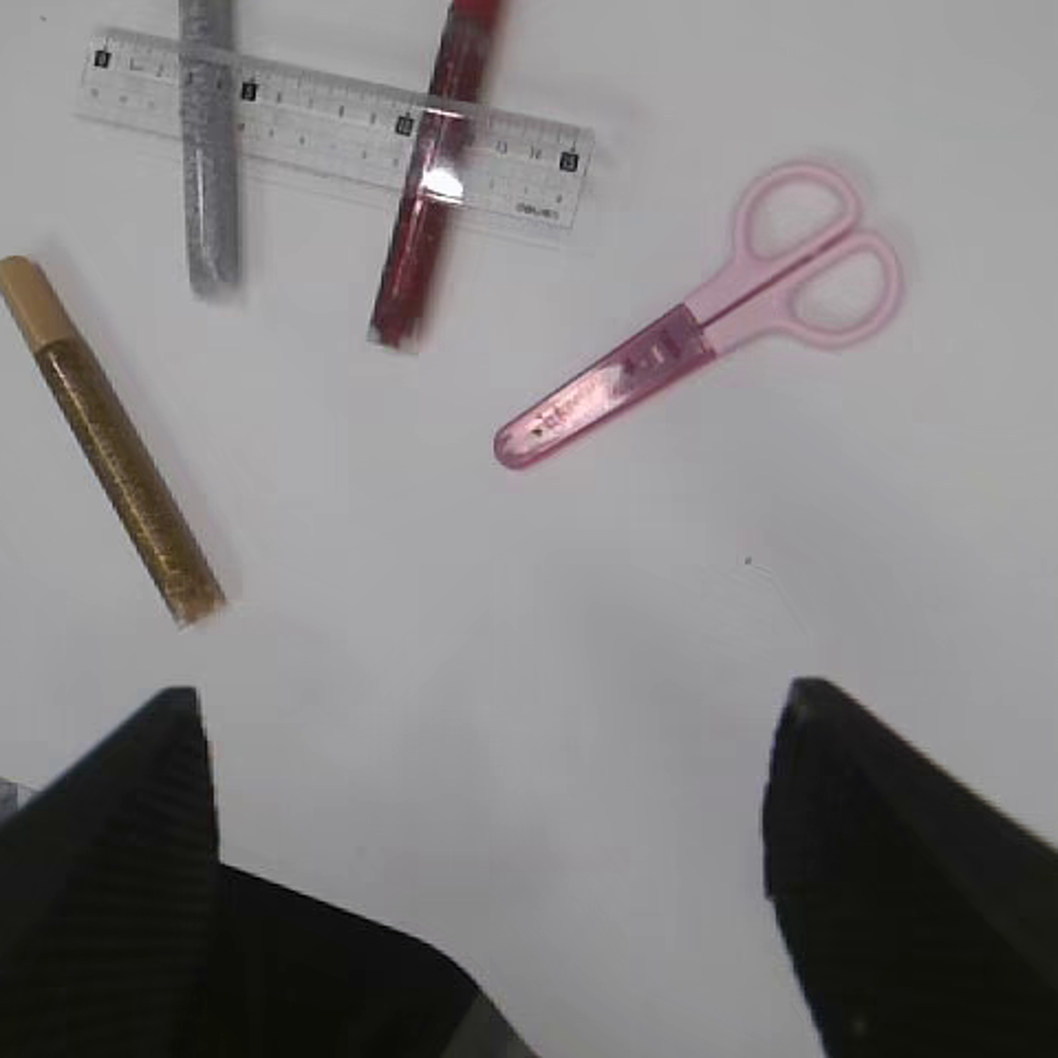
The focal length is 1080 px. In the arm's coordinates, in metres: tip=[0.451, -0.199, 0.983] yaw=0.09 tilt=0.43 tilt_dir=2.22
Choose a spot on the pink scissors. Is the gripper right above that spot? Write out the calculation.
Pink scissors: pixel (746, 303)
Spot straight below the gripper: (630, 531)
Gap right in the picture ~ 0.031 m
Gap up in the picture ~ 0.064 m
Picture right, in the arm's axes = (cos(yaw), sin(yaw)) = (cos(0.09), sin(0.09)) = (0.996, 0.090)
Picture up, in the arm's axes = (-sin(yaw), cos(yaw)) = (-0.090, 0.996)
Move = gap right * picture right + gap up * picture up = 0.031 * (0.996, 0.090) + 0.064 * (-0.090, 0.996) = (0.025, 0.067) m
Goal = tip + move = (0.451, -0.199) + (0.025, 0.067) = (0.476, -0.132) m
Length of the move = sqrt(0.025**2 + 0.067**2) = 0.072 m
Lined up (within 0.02 m)? 0.072 >= 0.02, so no
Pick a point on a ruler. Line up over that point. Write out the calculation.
Ruler: pixel (320, 122)
Spot straight below the gripper: (630, 531)
Gap right in the picture ~ -0.093 m
Gap up in the picture ~ 0.120 m
Picture right, in the arm's axes = (cos(yaw), sin(yaw)) = (cos(0.09), sin(0.09)) = (0.996, 0.090)
Picture up, in the arm's axes = (-sin(yaw), cos(yaw)) = (-0.090, 0.996)
Move = gap right * picture right + gap up * picture up = -0.093 * (0.996, 0.090) + 0.120 * (-0.090, 0.996) = (-0.103, 0.111) m
Goal = tip + move = (0.451, -0.199) + (-0.103, 0.111) = (0.348, -0.088) m
Length of the move = sqrt((-0.103)**2 + 0.111**2) = 0.151 m
Lined up already (within 0.02 m)? 0.151 >= 0.02, so no
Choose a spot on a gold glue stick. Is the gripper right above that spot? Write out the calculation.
Gold glue stick: pixel (100, 424)
Spot straight below the gripper: (630, 531)
Gap right in the picture ~ -0.165 m
Gap up in the picture ~ 0.030 m
Picture right, in the arm's axes = (cos(yaw), sin(yaw)) = (cos(0.09), sin(0.09)) = (0.996, 0.090)
Picture up, in the arm's axes = (-sin(yaw), cos(yaw)) = (-0.090, 0.996)
Move = gap right * picture right + gap up * picture up = -0.165 * (0.996, 0.090) + 0.030 * (-0.090, 0.996) = (-0.167, 0.015) m
Goal = tip + move = (0.451, -0.199) + (-0.167, 0.015) = (0.284, -0.184) m
Length of the move = sqrt((-0.167)**2 + 0.015**2) = 0.168 m
Lined up (within 0.02 m)? 0.168 >= 0.02, so no
